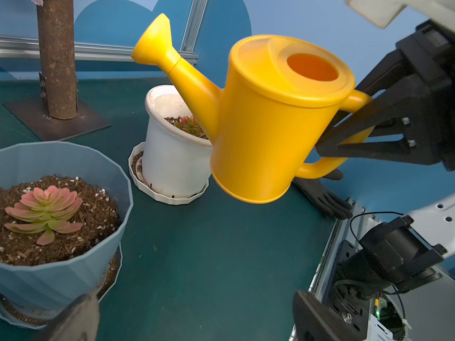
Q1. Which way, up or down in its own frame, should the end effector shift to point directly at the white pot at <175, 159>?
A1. Down.

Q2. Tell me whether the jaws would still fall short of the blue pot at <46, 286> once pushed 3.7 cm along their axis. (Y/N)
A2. Y.

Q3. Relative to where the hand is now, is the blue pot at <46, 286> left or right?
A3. Left.

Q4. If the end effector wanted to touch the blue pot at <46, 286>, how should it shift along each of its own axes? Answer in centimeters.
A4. 11.5 cm left, then 6.1 cm down, then 5.2 cm forward.

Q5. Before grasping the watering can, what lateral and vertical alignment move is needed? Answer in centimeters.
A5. 4.7 cm right, then 5.0 cm up.

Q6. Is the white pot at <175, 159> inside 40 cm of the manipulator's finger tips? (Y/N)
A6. Y.

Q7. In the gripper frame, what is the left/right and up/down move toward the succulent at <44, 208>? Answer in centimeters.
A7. 14.0 cm left, then 3.2 cm down.

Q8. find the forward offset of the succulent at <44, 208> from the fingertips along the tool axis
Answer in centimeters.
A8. 10.5 cm.

